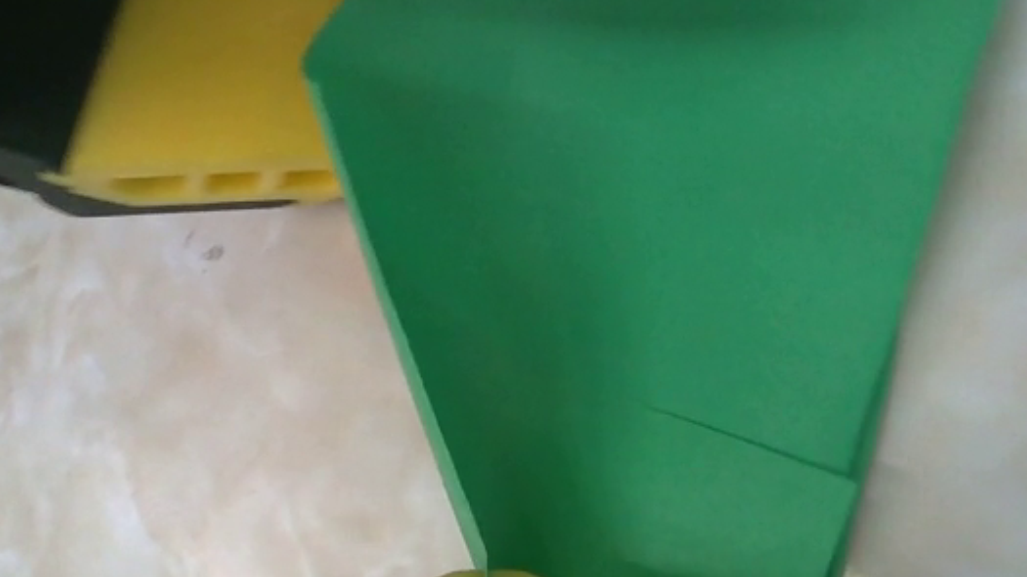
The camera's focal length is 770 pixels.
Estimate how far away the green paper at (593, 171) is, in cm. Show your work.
Actual size ≈ 8.2 cm
Edge pixels: (317, 95), (915, 261)
Apparent size = sqrt((915 - 317)^2 + (261 - 95)^2) = 621 px
Depth = focal length * actual size / apparent size = 770 * 8.2 / 621 = 10.2 cm
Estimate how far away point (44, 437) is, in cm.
16.3
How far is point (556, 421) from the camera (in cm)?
10.7
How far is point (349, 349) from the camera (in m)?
0.132
